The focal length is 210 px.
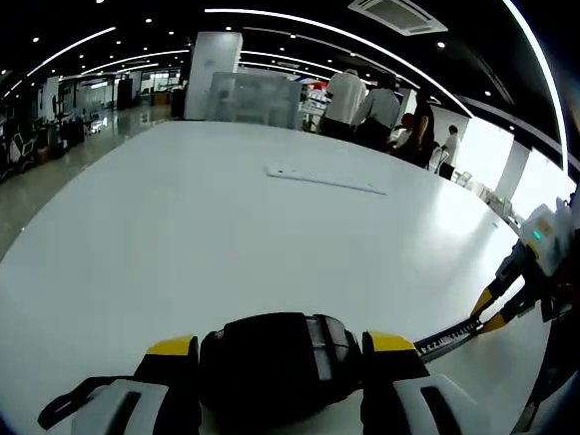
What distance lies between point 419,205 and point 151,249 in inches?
23.49

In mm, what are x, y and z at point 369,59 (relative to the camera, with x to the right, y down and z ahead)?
(1979, -4037, 3960)

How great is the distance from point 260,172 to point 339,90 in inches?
97.86

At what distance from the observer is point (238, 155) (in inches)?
19.25

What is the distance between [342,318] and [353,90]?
273.8 centimetres

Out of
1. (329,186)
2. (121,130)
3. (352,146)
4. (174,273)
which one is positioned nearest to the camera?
(174,273)

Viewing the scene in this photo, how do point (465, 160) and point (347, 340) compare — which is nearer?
point (347, 340)

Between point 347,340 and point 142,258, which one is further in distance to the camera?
point 142,258

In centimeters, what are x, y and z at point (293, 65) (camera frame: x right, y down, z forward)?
(11.8, -466.4, 525.6)

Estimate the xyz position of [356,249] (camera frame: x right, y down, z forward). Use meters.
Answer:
(0.089, 0.042, 0.271)

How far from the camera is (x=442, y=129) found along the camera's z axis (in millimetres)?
4459

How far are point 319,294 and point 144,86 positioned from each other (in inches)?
260.58

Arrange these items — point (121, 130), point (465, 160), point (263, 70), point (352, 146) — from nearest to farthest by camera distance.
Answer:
1. point (352, 146)
2. point (121, 130)
3. point (465, 160)
4. point (263, 70)

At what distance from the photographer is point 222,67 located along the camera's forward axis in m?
3.859

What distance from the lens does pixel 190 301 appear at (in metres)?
0.158

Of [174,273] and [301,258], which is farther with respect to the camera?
[301,258]

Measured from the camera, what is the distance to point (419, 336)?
0.543 ft

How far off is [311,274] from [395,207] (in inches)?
12.61

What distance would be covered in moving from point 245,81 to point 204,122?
33.4 centimetres

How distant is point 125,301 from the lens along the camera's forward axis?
13.4 centimetres

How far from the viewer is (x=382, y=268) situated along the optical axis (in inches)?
9.75

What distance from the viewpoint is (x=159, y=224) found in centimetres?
22.7

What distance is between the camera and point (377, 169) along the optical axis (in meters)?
0.696
